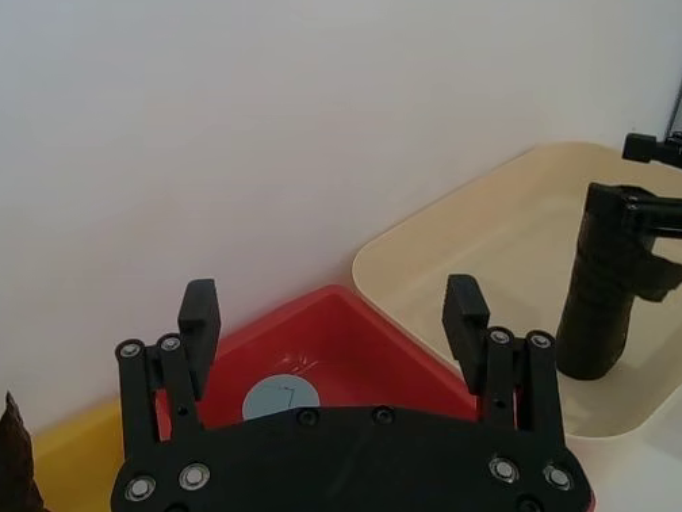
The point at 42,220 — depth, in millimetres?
284
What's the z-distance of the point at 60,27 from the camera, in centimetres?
25.4
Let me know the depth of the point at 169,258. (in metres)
0.355
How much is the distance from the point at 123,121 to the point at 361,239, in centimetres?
25.4
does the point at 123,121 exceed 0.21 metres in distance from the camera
Yep
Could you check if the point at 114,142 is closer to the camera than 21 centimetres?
Nope
